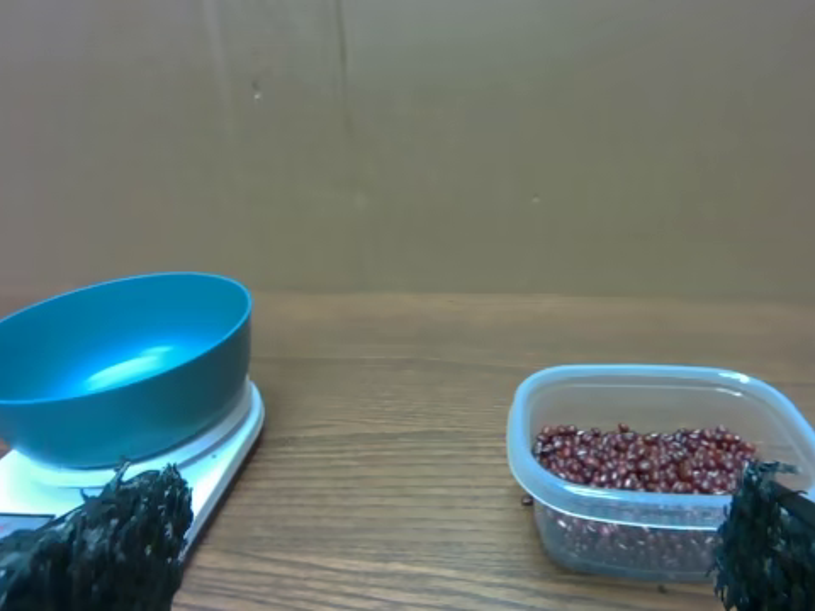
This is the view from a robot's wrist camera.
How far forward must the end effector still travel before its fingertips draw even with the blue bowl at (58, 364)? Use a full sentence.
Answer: In the gripper's forward direction, the gap from the tips to the blue bowl at (58, 364) measures 25.7cm.
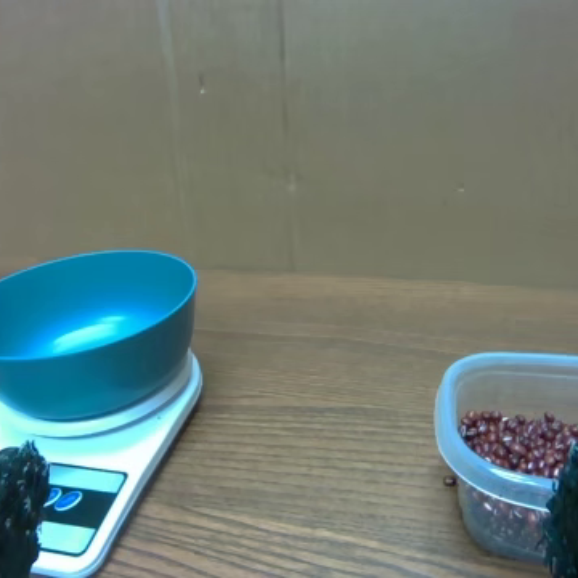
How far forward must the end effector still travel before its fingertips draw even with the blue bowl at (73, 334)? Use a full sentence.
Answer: In the gripper's forward direction, the gap from the tips to the blue bowl at (73, 334) measures 30.9cm.
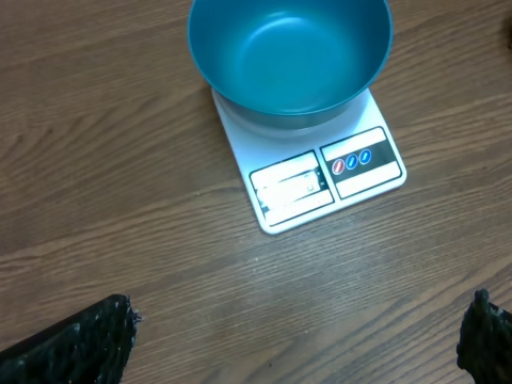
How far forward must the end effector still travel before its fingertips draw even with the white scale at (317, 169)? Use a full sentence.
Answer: In the gripper's forward direction, the gap from the tips to the white scale at (317, 169) measures 24.0cm.
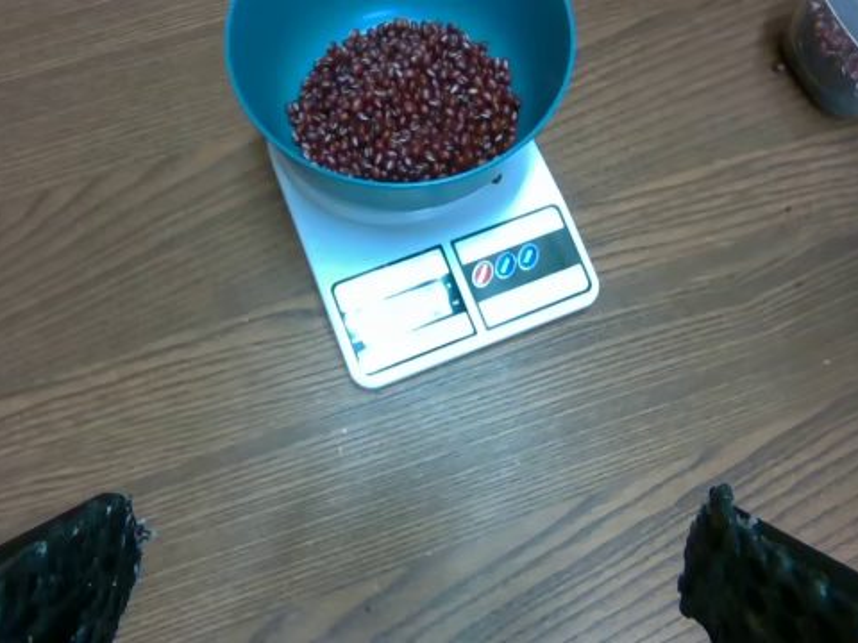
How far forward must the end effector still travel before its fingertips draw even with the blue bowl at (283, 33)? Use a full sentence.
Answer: In the gripper's forward direction, the gap from the tips to the blue bowl at (283, 33) measures 27.8cm.
